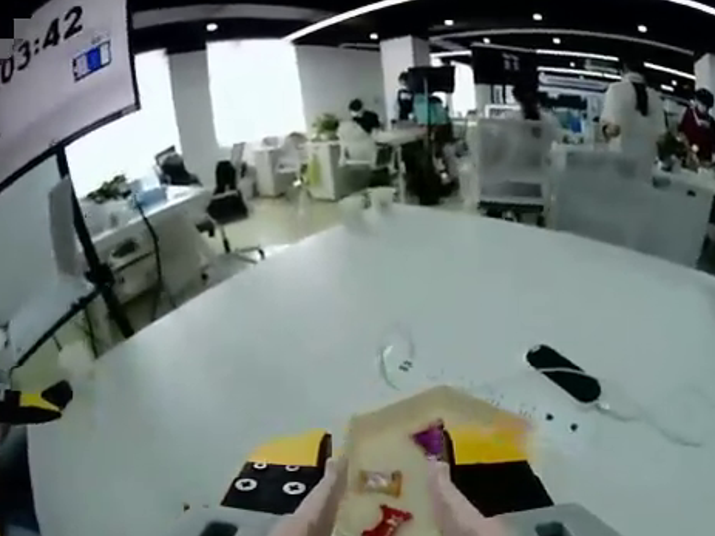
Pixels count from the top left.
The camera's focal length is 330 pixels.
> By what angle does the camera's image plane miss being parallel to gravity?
approximately 27°
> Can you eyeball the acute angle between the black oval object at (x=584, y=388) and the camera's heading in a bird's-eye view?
approximately 18°
